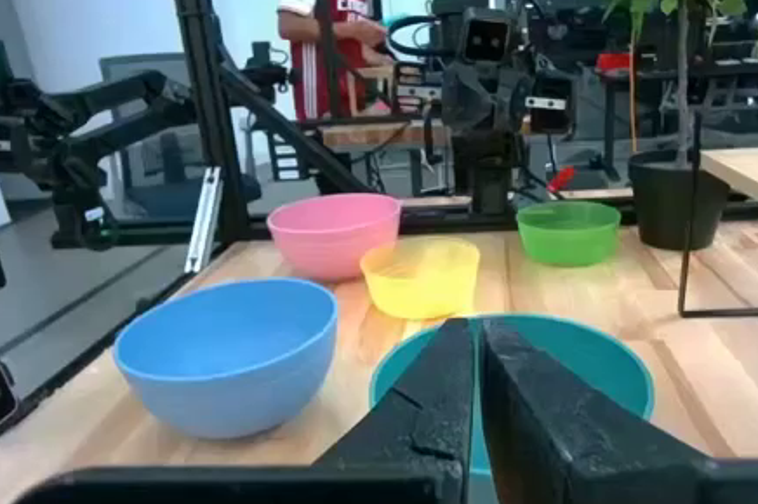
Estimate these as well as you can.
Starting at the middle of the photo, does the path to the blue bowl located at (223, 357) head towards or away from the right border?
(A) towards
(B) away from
B

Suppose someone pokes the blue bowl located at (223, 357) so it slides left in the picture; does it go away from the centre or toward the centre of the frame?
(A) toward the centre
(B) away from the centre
B

